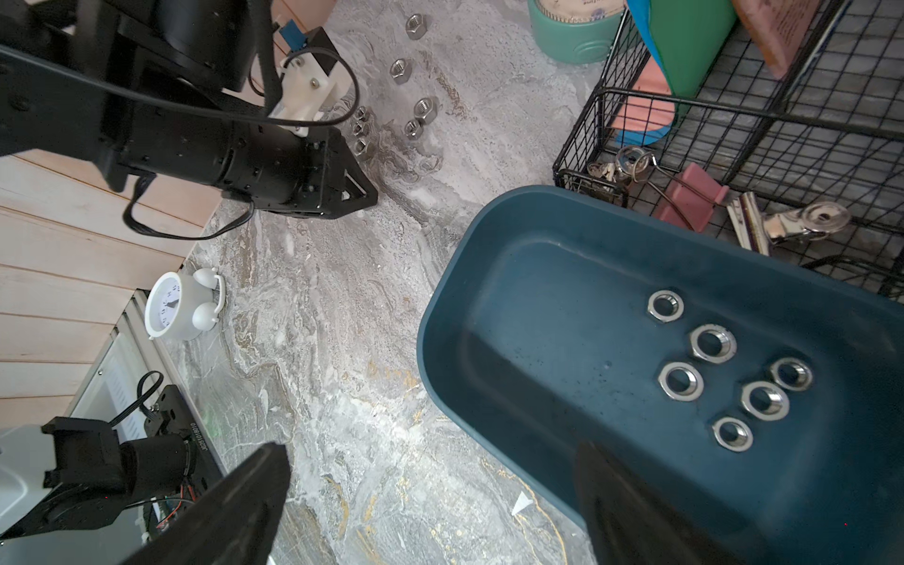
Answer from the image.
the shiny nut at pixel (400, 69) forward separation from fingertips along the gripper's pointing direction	40.0 centimeters
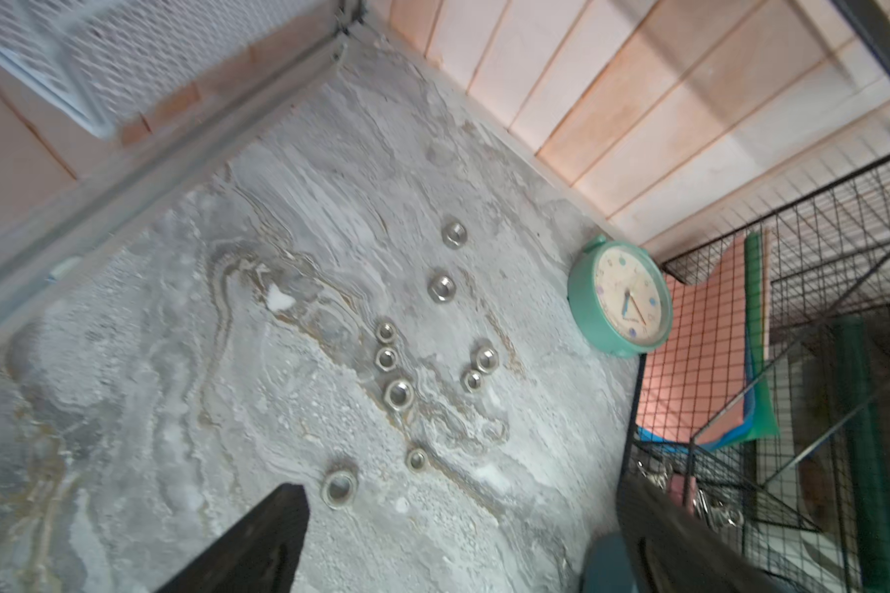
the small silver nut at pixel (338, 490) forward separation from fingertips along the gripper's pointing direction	9.6 centimeters
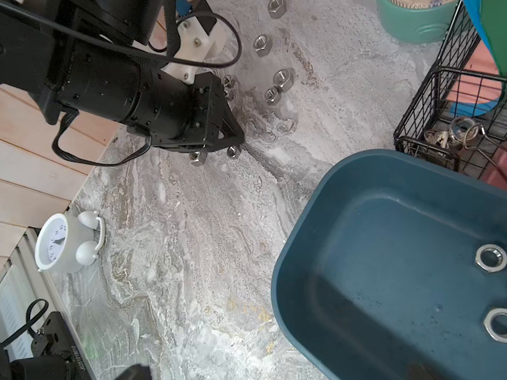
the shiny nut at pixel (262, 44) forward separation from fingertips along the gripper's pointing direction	40.4 centimeters
